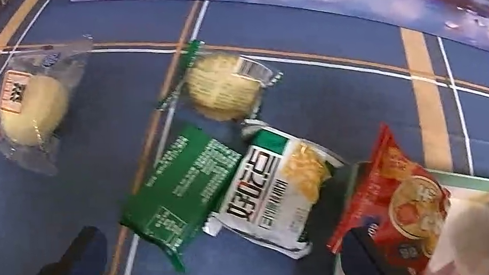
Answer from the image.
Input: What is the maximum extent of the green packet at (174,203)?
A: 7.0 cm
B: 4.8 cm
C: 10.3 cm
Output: A
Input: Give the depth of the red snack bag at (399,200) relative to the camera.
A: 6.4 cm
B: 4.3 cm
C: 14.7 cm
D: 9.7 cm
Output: C
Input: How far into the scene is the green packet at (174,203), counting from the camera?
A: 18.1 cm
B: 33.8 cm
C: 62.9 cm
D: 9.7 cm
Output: A
